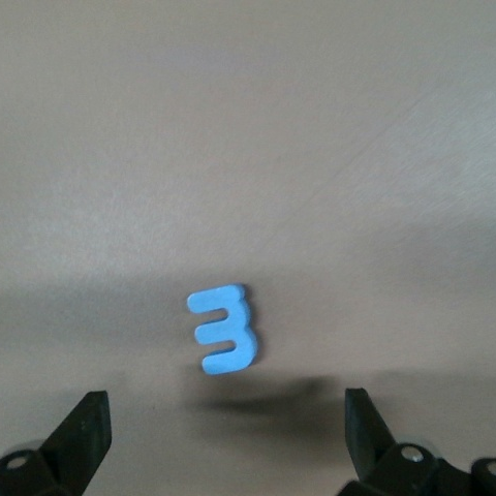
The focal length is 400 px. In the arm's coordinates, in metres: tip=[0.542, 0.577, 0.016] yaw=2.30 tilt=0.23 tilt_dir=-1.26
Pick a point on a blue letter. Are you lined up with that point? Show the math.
Blue letter: at (225, 331)
Where the gripper would land: (238, 380)
Offset right in the picture ≈ -0.004 m
Offset up in the picture ≈ 0.024 m
Picture right, in the arm's axes = (cos(yaw), sin(yaw)) = (cos(2.30), sin(2.30)) = (-0.666, 0.746)
Picture up, in the arm's axes = (-sin(yaw), cos(yaw)) = (-0.746, -0.666)
Move = offset right × picture right + offset up × picture up = -0.004 × (-0.666, 0.746) + 0.024 × (-0.746, -0.666) = (-0.015, -0.019) m
Target = tip + move = (0.542, 0.577) + (-0.015, -0.019) = (0.527, 0.558) m
Length of the move = √((-0.015)² + (-0.019)²) = 0.024 m
Lined up (within 0.02 m)? 0.024 ≥ 0.02, so no
